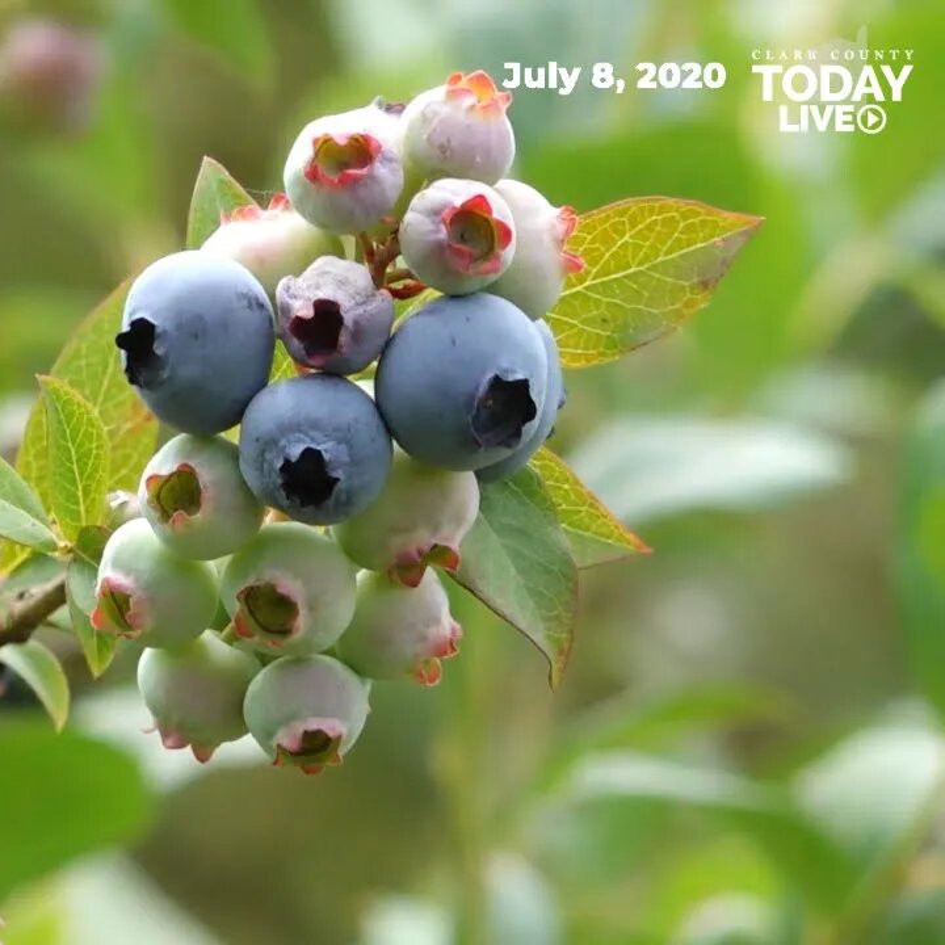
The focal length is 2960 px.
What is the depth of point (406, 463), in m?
0.223
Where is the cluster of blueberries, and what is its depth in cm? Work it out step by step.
Position in the image: (331, 425)
Opposite edges: (200, 754), (477, 72)
Apparent size = √((477 − 200)² + (754 − 72)²) = 736 px
True size ≈ 5.5 cm
Depth = focal length × true size / apparent size = 2960 × 5.5 / 736 = 22.1 cm
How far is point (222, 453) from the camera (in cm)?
22.4
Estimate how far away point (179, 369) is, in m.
0.220
